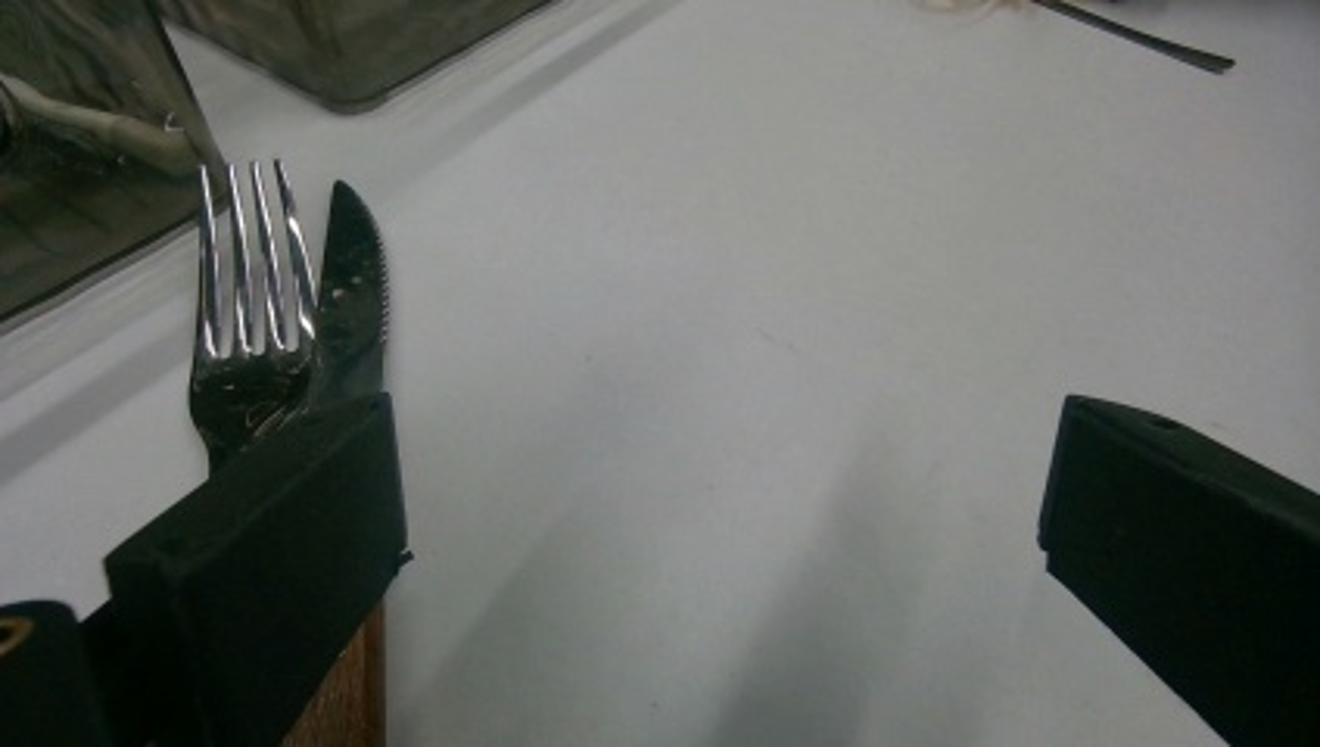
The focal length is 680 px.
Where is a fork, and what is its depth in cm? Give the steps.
Pixel: (250, 381)
Opposite edges: (197, 315), (312, 315)
Apparent span = 312 - 197 = 115 px
True span ~ 2.4 cm
Distance from the camera = focal length * true span / apparent span = 680 * 2.4 / 115 = 14.2 cm
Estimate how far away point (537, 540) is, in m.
0.127
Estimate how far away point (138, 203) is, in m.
0.150
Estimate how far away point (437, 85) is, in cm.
20.5
